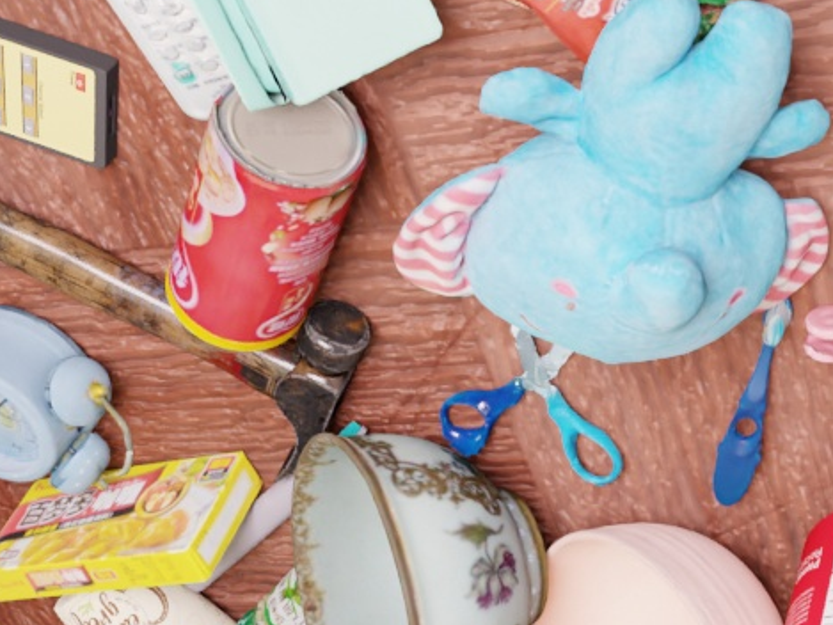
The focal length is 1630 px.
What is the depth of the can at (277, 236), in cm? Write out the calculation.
Opposite edges: (325, 94), (252, 351)
Actual size ≈ 11.7 cm
Apparent size = √((325 - 252)² + (351 - 94)²) = 267 px
Depth = focal length · actual size / apparent size = 1630 · 11.7 / 267 = 71.4 cm
